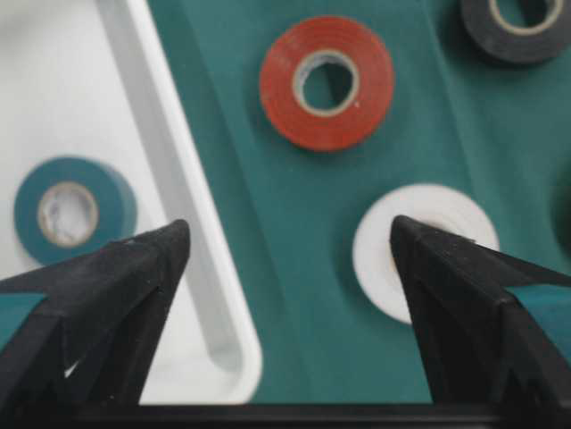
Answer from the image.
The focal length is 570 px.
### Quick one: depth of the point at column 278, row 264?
33.7 cm

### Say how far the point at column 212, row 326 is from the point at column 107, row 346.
21.2 cm

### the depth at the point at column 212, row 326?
34.2 cm

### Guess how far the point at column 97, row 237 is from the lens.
33.0 cm

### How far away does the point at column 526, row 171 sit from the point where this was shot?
31.3 cm

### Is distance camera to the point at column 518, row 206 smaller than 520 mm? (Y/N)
Y

